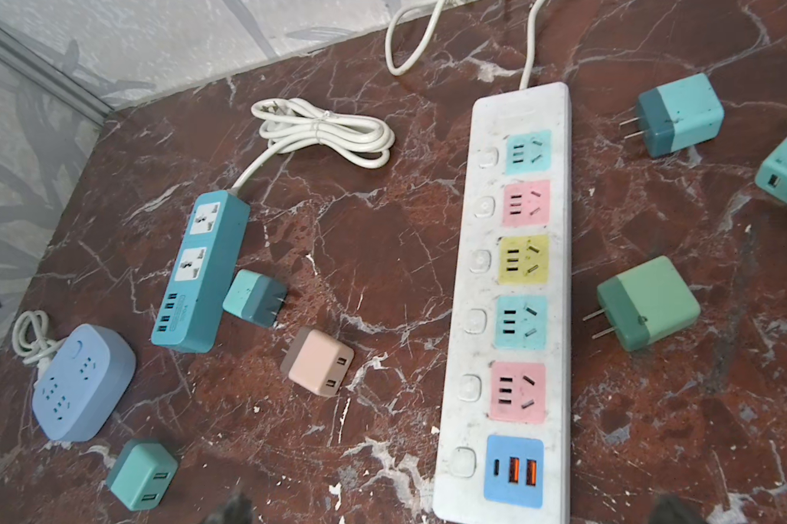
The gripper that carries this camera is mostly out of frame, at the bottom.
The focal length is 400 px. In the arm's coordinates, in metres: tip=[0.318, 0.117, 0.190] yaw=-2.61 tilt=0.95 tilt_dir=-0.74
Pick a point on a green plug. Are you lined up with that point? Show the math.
Green plug: pixel (649, 302)
Going straight down, the gripper lands at: (545, 490)
Error right in the picture ≈ 0.072 m
Error up in the picture ≈ 0.096 m
Picture right, in the arm's axes = (cos(yaw), sin(yaw)) = (cos(-2.61), sin(-2.61)) = (-0.862, -0.507)
Picture up, in the arm's axes = (-sin(yaw), cos(yaw)) = (0.507, -0.862)
Move = error right * picture right + error up * picture up = 0.072 * (-0.862, -0.507) + 0.096 * (0.507, -0.862) = (-0.013, -0.119) m
New position = tip + move = (0.318, 0.117) + (-0.013, -0.119) = (0.305, -0.002) m
Distance to move = sqrt((-0.013)^2 + (-0.119)^2) = 0.120 m
Lined up (within 0.02 m)? 0.120 >= 0.02, so no
